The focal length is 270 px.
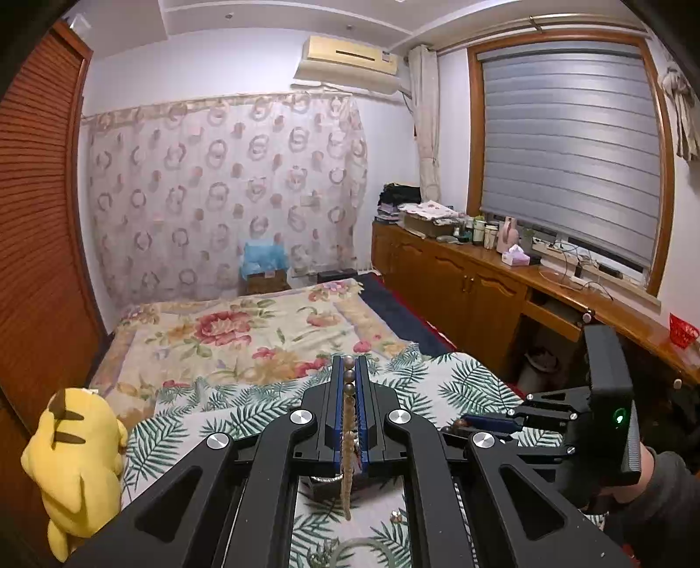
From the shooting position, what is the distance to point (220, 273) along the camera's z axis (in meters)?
1.97

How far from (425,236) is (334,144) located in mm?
1051

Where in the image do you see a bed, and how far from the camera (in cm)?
[245,328], 114.1 cm

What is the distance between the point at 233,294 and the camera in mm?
2067

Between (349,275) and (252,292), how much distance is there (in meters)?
0.81

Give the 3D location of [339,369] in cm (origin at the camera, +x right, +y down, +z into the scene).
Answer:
(-0.4, 3.1, 11.3)

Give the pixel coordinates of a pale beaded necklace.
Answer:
(347,455)

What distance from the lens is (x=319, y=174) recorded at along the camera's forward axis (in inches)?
78.60

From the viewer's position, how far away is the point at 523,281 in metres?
1.17

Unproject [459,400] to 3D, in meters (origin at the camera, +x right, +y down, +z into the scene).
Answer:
(0.196, 0.185, 0.429)

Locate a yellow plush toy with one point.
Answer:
(75, 455)

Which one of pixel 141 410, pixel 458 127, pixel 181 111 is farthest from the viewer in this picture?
pixel 458 127

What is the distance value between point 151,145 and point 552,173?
2753mm

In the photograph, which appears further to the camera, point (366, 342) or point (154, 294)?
point (154, 294)

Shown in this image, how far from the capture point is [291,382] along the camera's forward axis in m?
0.84

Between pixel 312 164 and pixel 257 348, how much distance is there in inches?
61.68

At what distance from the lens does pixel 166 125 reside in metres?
1.31

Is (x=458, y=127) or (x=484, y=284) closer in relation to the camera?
(x=484, y=284)

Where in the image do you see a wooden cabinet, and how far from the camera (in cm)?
(481, 289), 142.9 cm

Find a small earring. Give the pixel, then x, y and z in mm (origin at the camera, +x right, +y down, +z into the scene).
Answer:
[396,518], at (58, 272, 244)

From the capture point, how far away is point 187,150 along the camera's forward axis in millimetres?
1476

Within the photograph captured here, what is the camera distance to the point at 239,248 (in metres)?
1.97
